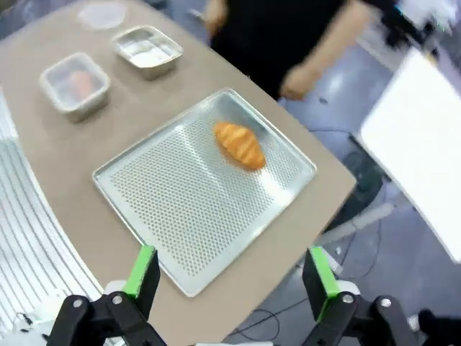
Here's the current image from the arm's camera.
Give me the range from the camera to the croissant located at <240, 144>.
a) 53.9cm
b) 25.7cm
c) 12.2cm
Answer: a
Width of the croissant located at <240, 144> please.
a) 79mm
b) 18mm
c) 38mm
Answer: a
